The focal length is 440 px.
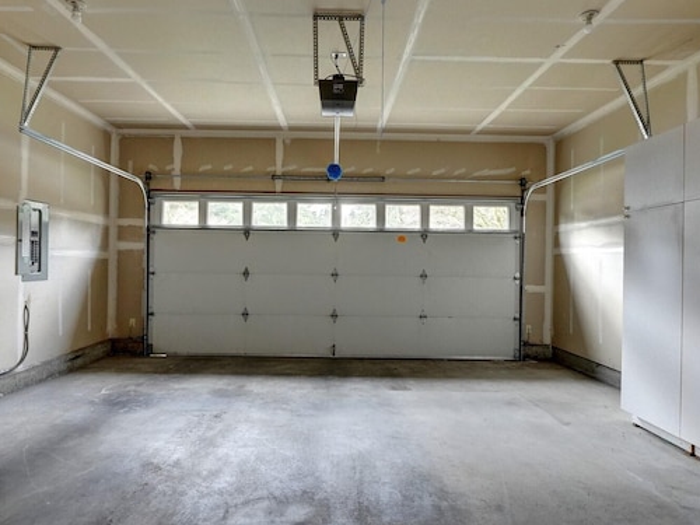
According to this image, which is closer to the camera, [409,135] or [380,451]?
[380,451]

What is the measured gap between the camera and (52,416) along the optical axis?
3.43 metres

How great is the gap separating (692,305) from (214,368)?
4.49 m

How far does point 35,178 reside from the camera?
430 centimetres

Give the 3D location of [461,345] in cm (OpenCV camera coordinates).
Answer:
(147, 109, 573)

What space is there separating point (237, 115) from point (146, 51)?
1622mm

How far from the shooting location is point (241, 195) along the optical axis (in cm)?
579

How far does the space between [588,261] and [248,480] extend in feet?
13.9

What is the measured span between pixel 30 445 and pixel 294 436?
1700 mm

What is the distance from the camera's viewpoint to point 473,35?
3158 mm

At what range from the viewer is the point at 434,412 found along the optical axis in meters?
3.59

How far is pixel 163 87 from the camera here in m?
4.28

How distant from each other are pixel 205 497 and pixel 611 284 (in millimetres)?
4192

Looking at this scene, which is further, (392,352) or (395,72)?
(392,352)

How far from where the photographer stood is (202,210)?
5838 millimetres

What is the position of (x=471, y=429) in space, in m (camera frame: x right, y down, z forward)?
(0.90, 1.24, 3.22)

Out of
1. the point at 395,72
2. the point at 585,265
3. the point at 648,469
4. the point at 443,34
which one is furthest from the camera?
the point at 585,265

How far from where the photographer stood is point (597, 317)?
4708mm

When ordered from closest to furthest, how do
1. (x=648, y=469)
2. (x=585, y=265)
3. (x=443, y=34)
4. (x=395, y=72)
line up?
1. (x=648, y=469)
2. (x=443, y=34)
3. (x=395, y=72)
4. (x=585, y=265)

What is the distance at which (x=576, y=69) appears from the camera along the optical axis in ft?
12.1

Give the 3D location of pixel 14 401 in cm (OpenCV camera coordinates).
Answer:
(-286, 119, 380)

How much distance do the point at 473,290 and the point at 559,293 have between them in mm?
1057
